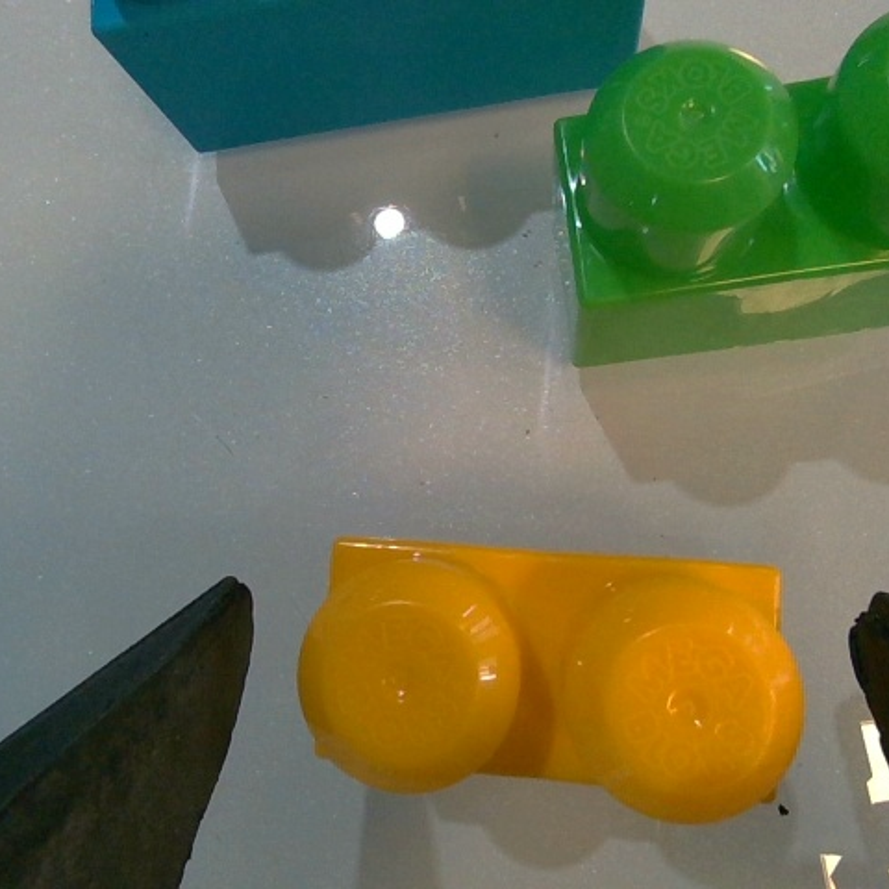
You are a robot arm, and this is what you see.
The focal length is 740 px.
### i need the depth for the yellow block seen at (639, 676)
7.8cm

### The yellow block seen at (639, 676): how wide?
2.9cm

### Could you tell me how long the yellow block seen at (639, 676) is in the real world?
5.5cm

